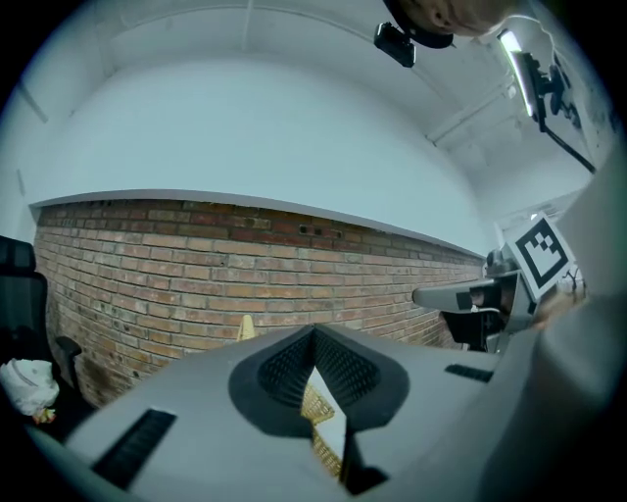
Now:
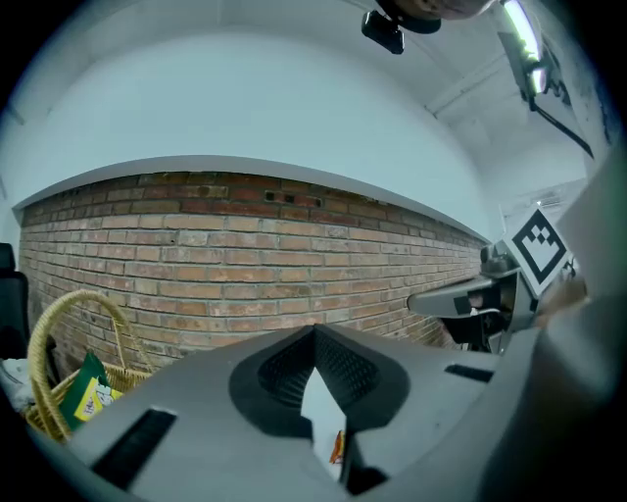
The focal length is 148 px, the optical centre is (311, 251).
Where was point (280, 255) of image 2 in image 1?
[312, 277]
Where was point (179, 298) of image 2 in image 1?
[228, 311]
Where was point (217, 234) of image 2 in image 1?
[263, 259]
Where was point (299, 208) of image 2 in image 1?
[325, 239]
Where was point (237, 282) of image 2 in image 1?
[278, 298]
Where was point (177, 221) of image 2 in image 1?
[227, 246]
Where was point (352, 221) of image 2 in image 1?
[364, 248]
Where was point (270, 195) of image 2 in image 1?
[304, 229]
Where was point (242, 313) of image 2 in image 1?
[281, 323]
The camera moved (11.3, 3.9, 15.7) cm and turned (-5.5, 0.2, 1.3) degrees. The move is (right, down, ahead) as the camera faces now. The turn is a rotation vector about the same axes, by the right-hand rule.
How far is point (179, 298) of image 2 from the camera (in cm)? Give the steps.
In image 1: (228, 311)
Lens distortion: too large to triangulate
Depth by eye ~ 39.4 cm
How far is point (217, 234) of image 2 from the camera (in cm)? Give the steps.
In image 1: (263, 259)
Lens distortion: too large to triangulate
Depth by eye ~ 45.9 cm
